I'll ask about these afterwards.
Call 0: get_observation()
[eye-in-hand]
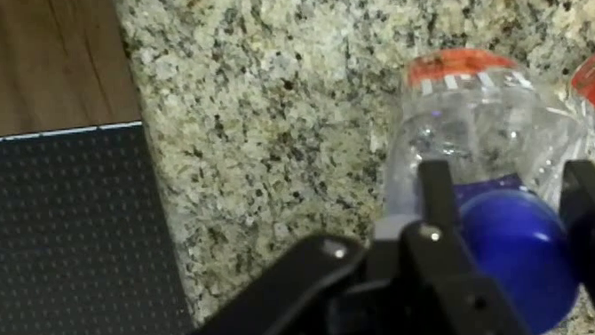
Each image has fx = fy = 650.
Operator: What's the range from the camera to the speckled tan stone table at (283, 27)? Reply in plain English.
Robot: Maybe 0.33 m.
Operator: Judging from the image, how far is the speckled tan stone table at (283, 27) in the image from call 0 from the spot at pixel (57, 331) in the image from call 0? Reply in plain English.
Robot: I'd say 1.34 m.
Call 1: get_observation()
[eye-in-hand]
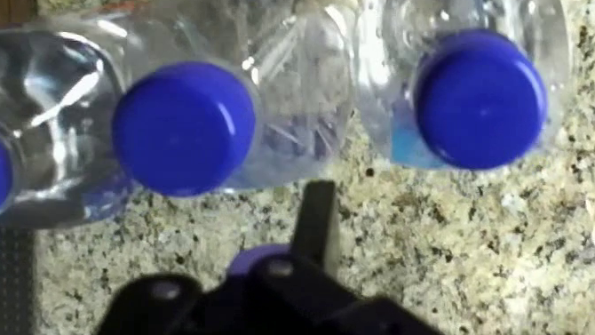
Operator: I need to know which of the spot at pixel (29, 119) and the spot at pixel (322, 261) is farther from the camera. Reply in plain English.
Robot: Farther: the spot at pixel (29, 119)
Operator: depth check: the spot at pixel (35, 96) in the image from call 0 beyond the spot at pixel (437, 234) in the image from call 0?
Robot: yes
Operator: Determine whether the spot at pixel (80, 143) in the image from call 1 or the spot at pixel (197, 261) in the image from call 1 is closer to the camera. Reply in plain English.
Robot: I'd say the spot at pixel (80, 143) in the image from call 1.
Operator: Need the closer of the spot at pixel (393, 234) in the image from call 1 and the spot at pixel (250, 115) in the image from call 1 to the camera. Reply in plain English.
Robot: Closer: the spot at pixel (250, 115) in the image from call 1
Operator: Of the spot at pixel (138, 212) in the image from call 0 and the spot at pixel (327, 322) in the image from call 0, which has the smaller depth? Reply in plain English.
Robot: It looks like the spot at pixel (327, 322) in the image from call 0 is nearer.
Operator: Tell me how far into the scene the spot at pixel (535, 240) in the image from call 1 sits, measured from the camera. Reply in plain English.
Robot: Somewhere near 0.33 m.
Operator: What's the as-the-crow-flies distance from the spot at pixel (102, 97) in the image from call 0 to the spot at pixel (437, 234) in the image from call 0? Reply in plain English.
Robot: About 1.25 m apart.
